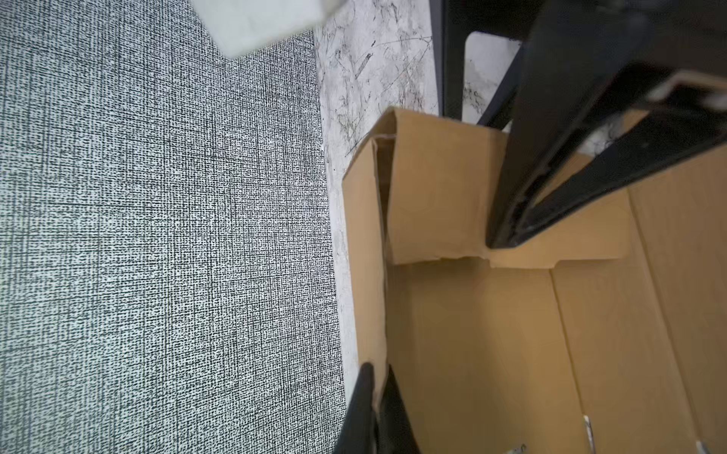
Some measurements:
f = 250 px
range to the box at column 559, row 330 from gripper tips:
137mm
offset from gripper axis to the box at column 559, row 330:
119mm right / 36mm down
